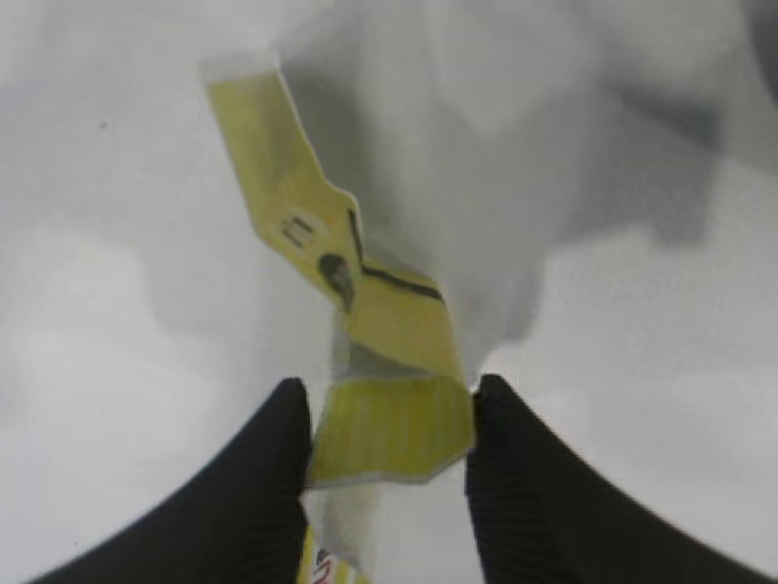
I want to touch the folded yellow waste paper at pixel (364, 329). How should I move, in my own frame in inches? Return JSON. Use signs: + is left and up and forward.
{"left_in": 0.2, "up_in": 0.6, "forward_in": 0.0}
